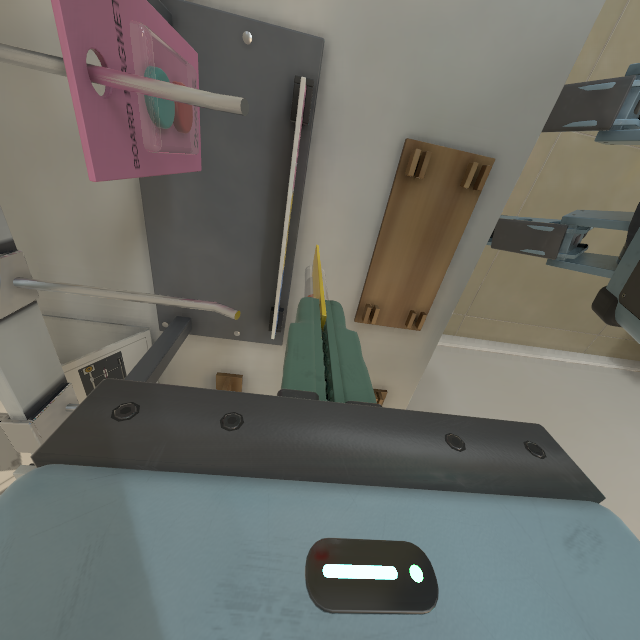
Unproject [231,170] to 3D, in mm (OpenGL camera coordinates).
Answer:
(-91, 154, -280)

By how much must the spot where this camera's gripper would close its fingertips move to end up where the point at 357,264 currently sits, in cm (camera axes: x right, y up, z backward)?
(4.9, 6.7, -19.3)

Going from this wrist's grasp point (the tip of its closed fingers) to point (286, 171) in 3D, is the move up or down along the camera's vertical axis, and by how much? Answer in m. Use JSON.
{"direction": "up", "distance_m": 0.151}

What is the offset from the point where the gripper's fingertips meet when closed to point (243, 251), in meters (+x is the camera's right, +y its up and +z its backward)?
(-0.090, 0.078, -0.171)

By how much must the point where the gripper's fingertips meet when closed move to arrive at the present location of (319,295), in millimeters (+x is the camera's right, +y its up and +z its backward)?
(1, 10, 4)

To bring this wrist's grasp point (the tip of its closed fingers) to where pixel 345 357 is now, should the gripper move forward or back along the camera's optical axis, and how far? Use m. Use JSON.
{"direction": "back", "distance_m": 0.049}

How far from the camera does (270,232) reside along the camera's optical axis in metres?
0.314

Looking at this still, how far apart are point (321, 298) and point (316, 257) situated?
0.252 ft

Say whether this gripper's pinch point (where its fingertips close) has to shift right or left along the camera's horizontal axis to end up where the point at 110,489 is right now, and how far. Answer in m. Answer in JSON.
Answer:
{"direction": "left", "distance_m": 0.031}

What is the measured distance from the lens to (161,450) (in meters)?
0.049

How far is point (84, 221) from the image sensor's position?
0.306 meters

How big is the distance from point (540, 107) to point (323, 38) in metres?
0.222

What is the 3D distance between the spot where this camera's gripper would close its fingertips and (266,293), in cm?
21.3

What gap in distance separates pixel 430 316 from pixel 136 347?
410mm

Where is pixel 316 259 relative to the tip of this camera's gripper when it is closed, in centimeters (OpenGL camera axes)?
(-0.2, 4.3, -5.4)

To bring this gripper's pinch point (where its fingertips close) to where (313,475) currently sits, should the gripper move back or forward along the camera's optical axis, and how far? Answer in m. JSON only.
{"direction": "back", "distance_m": 0.103}

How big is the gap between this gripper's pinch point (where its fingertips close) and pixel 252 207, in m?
0.203

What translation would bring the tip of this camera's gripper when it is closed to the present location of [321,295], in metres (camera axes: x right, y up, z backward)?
(0.002, 0.010, 0.008)

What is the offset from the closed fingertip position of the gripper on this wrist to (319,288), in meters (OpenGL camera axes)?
(0.001, 0.015, -0.001)

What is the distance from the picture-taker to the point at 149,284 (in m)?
0.348
